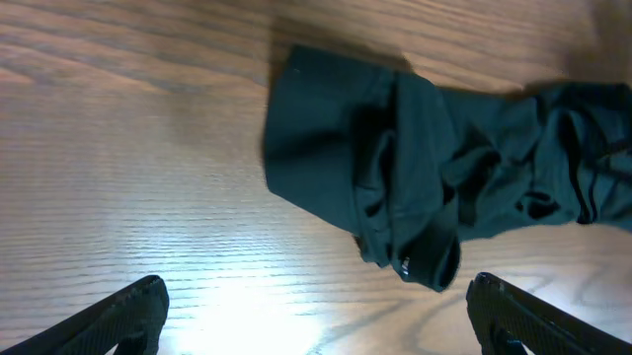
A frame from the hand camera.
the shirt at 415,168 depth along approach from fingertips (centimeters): 13
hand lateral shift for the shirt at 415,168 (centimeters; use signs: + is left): -7
